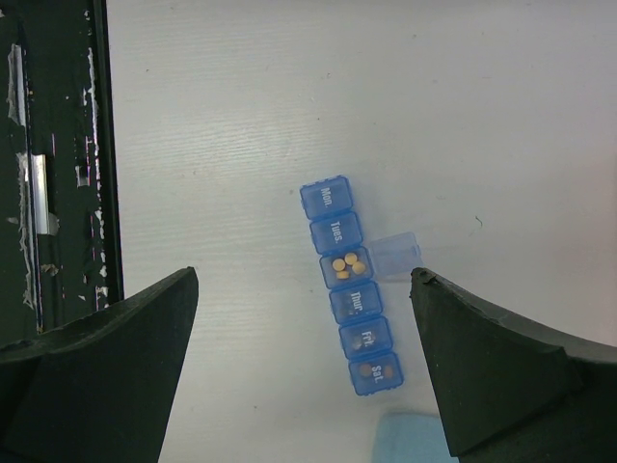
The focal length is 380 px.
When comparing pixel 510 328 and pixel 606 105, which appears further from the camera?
pixel 606 105

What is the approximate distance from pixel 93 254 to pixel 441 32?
352 mm

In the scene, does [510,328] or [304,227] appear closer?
[510,328]

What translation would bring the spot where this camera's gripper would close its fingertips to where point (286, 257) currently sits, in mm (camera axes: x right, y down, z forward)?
(-16, 3, 166)

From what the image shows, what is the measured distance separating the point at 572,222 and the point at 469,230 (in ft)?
0.278

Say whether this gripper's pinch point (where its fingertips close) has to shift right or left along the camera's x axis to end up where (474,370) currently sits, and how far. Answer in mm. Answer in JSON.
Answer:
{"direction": "right", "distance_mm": 44}

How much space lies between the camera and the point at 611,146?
1.016 ft

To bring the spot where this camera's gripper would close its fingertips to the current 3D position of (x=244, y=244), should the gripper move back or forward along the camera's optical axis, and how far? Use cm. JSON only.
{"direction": "forward", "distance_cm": 16.7}

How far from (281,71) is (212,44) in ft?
0.215

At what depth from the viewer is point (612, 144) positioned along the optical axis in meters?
0.310

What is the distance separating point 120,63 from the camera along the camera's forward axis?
0.326 metres

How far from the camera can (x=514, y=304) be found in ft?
1.009

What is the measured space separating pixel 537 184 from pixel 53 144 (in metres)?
0.413

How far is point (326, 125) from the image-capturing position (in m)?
0.318

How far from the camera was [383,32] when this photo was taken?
31.9cm

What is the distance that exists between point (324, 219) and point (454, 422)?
0.199 meters

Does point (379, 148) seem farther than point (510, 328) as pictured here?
Yes

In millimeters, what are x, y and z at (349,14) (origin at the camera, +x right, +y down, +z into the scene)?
(35, -187, 320)

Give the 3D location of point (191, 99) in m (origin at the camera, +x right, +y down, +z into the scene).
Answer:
(-0.101, -0.114, 0.323)

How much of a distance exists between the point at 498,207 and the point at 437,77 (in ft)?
0.397

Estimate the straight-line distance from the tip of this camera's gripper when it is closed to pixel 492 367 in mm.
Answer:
79

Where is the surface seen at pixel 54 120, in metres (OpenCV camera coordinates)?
(-0.220, -0.098, 0.323)

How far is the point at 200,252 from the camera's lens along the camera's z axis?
31.8 centimetres

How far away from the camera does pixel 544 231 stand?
0.309 metres

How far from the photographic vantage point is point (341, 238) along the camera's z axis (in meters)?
0.292
